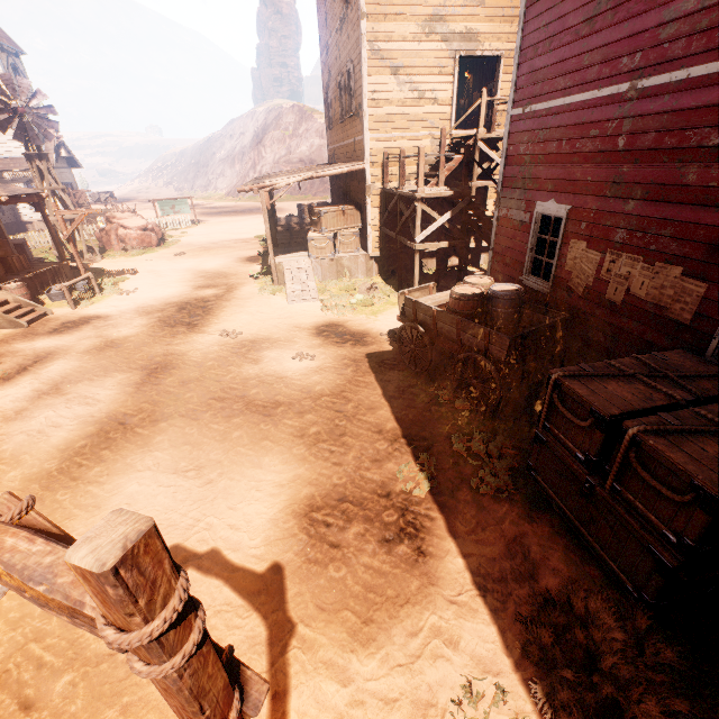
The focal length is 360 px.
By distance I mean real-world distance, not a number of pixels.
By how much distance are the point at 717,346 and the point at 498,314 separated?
119 inches

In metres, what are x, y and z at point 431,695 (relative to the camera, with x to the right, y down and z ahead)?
(0.65, 3.04, 3.25)

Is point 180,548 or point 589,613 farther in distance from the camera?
point 180,548

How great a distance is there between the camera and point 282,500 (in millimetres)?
5195

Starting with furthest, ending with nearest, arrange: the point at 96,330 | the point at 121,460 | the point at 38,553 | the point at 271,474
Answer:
the point at 96,330 > the point at 121,460 > the point at 271,474 > the point at 38,553

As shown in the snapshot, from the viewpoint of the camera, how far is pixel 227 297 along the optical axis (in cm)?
1352

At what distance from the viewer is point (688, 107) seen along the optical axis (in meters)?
4.55

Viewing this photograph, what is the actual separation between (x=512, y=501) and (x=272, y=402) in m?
4.71

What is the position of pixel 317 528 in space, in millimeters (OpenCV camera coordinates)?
(-560, 2249, 4781)

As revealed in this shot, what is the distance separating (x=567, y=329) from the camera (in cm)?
711

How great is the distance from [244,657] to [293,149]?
61216 mm

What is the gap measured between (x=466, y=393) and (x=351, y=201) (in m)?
12.5

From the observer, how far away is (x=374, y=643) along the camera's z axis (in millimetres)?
3619

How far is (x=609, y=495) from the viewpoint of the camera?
3.97 m

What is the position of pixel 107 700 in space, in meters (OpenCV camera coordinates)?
(-2.33, 3.15, 3.32)

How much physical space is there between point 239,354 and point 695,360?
8.82 m

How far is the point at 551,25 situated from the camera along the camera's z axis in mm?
6484

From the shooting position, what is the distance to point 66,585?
3.84 ft

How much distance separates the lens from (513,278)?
856 cm

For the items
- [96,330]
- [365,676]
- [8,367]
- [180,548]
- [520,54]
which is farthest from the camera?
[96,330]

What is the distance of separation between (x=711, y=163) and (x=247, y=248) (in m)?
20.5

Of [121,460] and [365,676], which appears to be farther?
[121,460]

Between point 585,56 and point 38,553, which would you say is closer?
point 38,553
